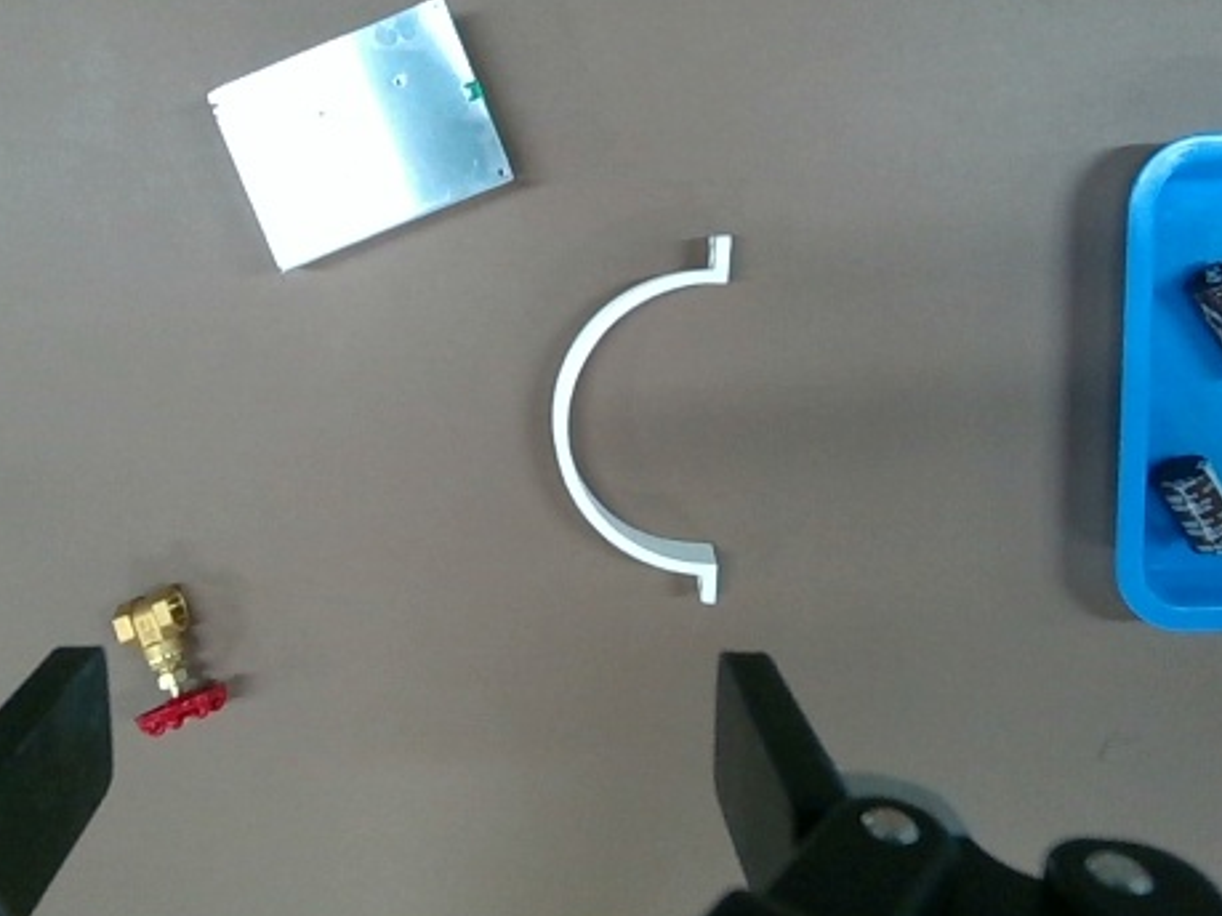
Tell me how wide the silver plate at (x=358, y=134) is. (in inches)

5.1 inches.

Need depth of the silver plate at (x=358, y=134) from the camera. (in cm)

52.3 centimetres.

